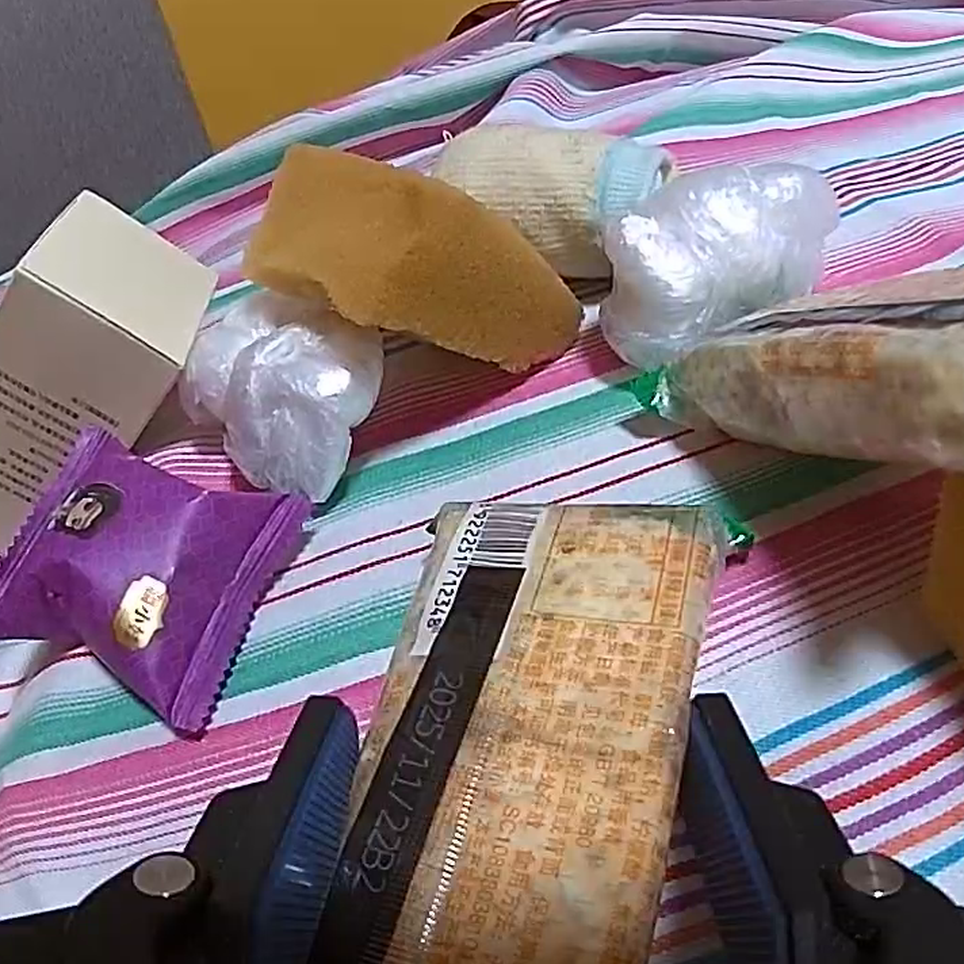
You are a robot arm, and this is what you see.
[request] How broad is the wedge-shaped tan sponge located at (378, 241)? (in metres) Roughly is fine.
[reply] 0.03 metres.
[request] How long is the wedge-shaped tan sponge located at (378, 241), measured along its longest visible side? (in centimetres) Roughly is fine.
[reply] 8 centimetres.
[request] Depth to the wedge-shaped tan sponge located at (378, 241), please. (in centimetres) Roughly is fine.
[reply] 16 centimetres.
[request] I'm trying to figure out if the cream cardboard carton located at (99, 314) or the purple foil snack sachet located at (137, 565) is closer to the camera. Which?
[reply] The purple foil snack sachet.
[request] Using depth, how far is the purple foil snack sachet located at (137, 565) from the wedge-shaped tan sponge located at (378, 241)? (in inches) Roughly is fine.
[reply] 3 inches.
